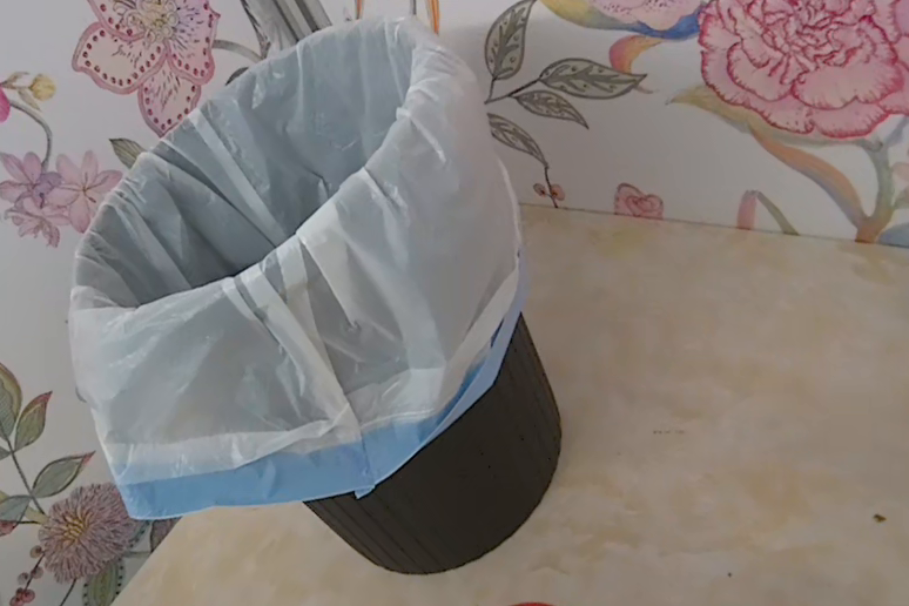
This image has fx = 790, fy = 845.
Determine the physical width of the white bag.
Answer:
about 22.9 centimetres
